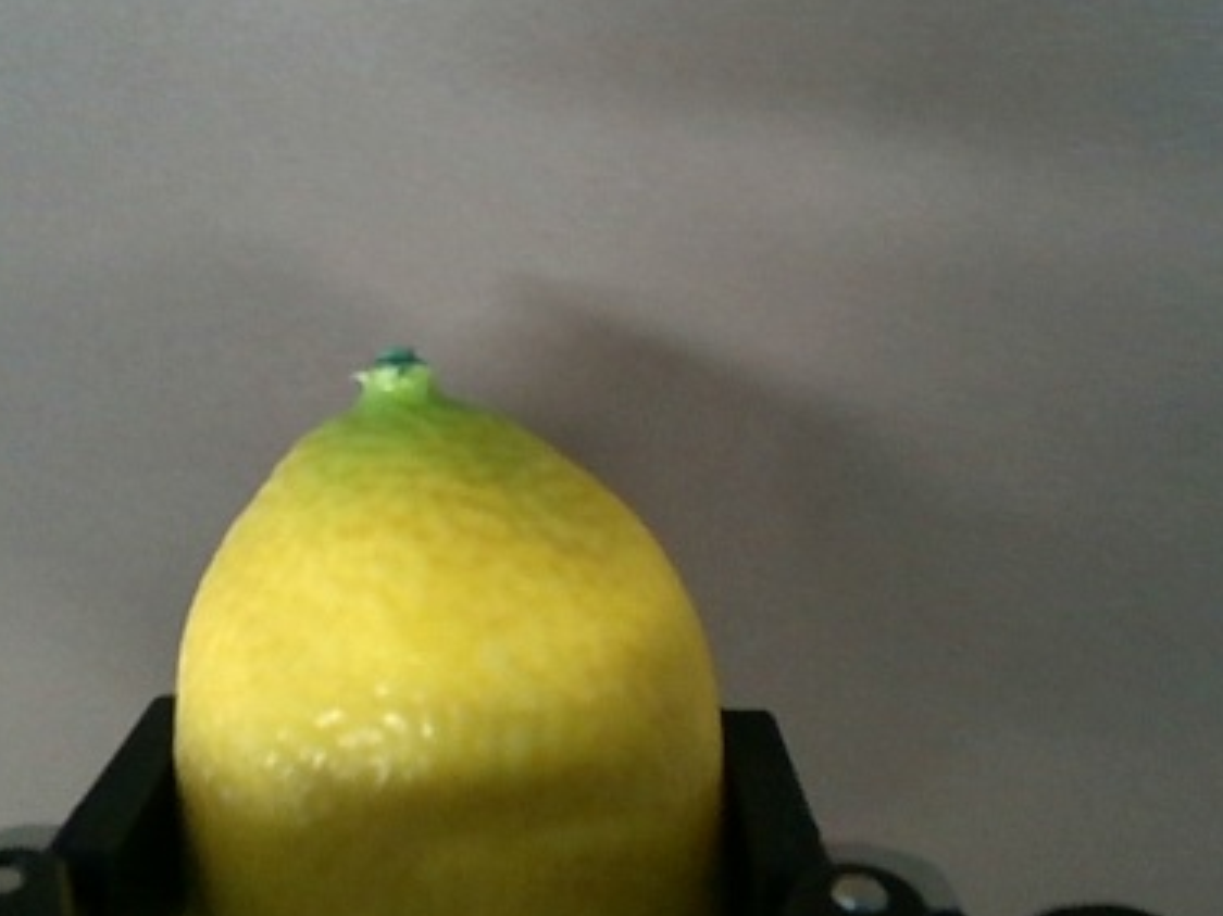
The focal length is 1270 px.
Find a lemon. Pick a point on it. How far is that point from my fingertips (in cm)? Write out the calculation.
Where the fingertips would meet: pixel (462, 798), depth ≈ 16.4 cm
Lemon: pixel (448, 699), depth ≈ 12.3 cm
Ahead = object depth − fingertip depth = 12.3 − 16.4 = -4.1 cm
Right of the fingertips ≈ 0.1 cm
Down from the fingertips ≈ -2.5 cm
Straight-line distance = √(ahead² + right² + down²) = √((-4.1)² + 0.1² + (-2.5)²) = 4.8 cm
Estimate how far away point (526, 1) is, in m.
0.18
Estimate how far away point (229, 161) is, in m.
0.19
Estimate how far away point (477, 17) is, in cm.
17.9
